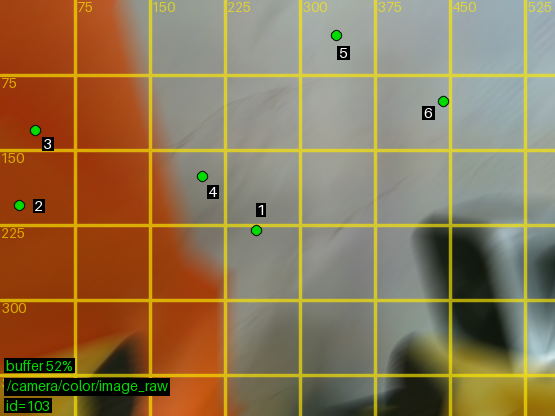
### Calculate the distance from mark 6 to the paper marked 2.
Around 18.4 cm, point to point.

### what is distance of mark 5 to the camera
Somewhere near 13.8 cm.

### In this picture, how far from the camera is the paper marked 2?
It's roughly 7.3 cm from the lens.

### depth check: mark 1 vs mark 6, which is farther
Looks like mark 6.

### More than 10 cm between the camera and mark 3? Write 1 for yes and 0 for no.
0

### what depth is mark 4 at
10.7 cm from the camera.

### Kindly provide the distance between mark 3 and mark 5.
They're about 9.7 cm apart.

